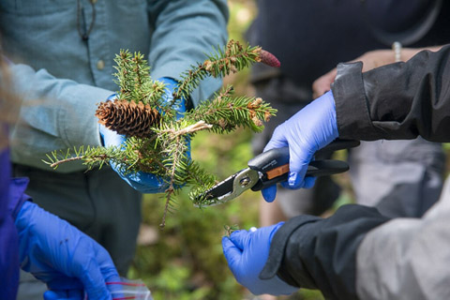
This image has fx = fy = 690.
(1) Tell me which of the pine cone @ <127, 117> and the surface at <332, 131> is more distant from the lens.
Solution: The surface at <332, 131>
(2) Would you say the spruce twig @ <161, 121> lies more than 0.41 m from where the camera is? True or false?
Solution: True
